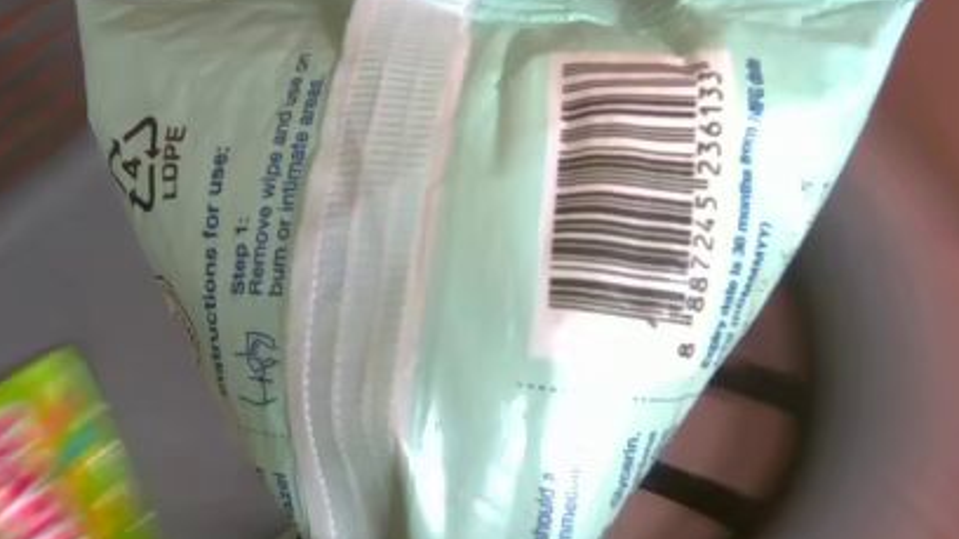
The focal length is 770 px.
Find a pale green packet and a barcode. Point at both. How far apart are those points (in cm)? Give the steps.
Pale green packet: pixel (591, 137), depth: about 6.7 cm
Barcode: pixel (631, 170), depth: about 6.6 cm
Gap across the image: about 0.4 cm
Depth gap = 6.7 - 6.6 = 0.1 cm
Distance = sqrt(gap across the image^2 + depth gap^2) = sqrt(0.4^2 + 0.1^2) = 0.4 cm
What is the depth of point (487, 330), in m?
0.07
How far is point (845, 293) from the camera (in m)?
0.51
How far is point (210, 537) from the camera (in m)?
0.38
